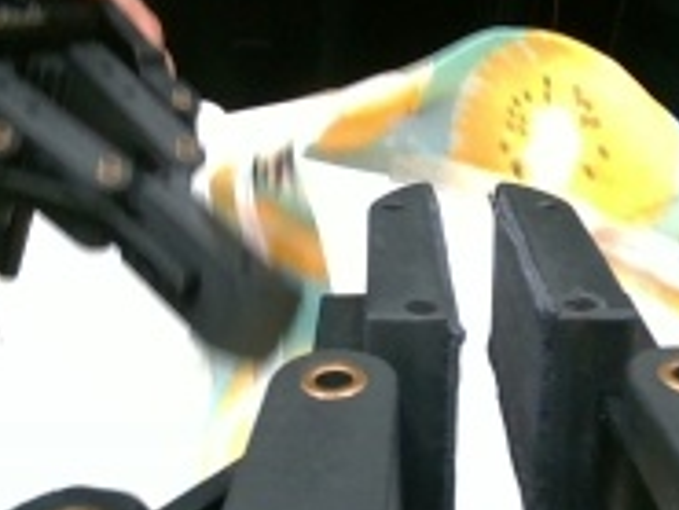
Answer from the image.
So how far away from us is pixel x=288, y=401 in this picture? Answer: about 0.066 metres
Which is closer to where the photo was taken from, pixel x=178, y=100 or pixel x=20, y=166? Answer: pixel x=20, y=166
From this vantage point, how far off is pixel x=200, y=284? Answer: about 0.162 metres
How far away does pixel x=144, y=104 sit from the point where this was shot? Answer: about 0.190 metres
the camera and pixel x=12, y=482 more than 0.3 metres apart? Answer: yep
